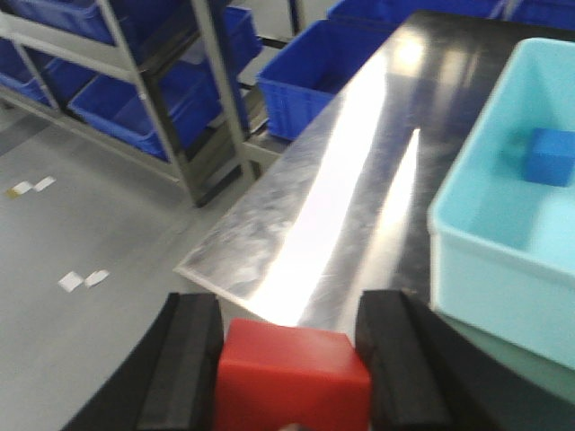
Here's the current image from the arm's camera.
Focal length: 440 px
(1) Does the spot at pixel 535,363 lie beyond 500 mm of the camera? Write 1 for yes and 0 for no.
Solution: 0
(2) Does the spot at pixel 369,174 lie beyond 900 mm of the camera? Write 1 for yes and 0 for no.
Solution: 0
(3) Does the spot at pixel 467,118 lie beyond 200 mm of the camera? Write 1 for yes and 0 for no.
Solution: 1
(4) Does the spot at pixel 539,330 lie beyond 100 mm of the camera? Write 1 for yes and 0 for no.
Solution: 1
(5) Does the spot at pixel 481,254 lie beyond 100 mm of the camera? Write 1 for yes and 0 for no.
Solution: 1
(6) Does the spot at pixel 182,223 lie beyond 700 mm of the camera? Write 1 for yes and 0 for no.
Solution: 1
